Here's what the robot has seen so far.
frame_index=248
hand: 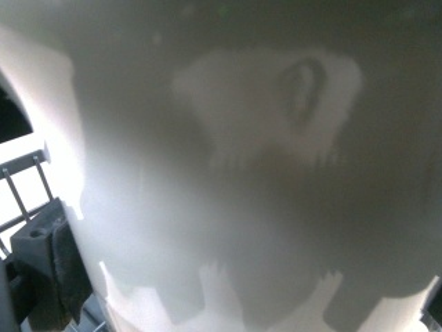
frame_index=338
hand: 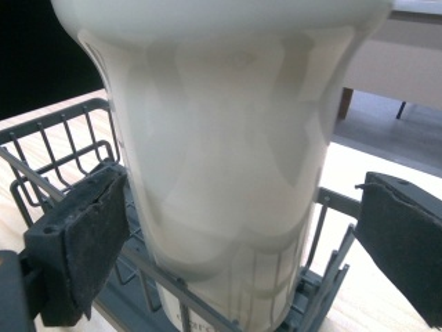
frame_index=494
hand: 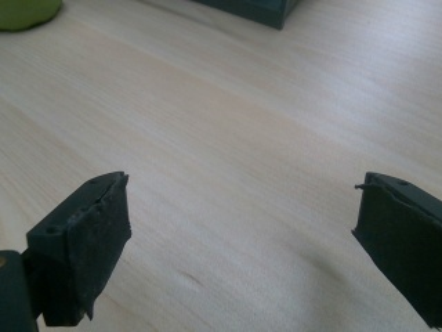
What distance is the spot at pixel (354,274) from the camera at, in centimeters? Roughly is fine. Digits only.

11

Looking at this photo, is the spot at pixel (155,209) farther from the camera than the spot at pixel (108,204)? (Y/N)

Y

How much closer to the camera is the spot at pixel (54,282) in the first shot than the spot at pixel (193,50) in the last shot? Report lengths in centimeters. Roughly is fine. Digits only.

13

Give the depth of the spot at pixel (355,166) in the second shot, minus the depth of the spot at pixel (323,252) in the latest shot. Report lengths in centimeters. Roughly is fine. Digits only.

25

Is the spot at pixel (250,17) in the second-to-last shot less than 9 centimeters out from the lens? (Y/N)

Y

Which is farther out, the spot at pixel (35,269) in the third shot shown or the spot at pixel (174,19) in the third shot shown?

spot at pixel (174,19) in the third shot shown

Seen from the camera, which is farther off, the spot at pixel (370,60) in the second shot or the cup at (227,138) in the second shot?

spot at pixel (370,60) in the second shot

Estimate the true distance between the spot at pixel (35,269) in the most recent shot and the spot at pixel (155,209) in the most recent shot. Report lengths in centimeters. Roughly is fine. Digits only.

7

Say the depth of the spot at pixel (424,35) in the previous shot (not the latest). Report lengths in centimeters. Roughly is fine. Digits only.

117

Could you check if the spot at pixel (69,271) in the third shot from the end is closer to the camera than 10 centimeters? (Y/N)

Y

